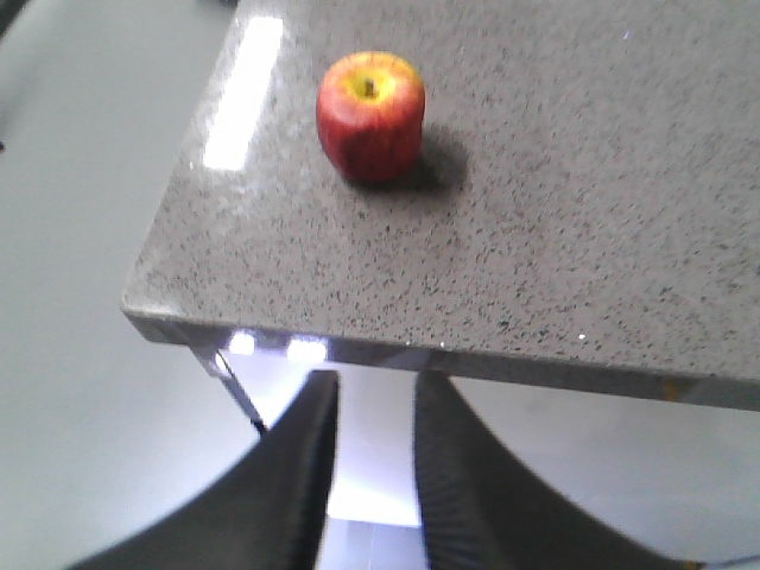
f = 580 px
Query: Is the apple seen at (371, 113)'s width under 3cm? (Y/N)
Result: N
Query: Give an estimate of the distance between the counter seen at (570, 238) and the apple seen at (371, 113). Answer in cm. Reply in plain English.
Result: approx 14cm
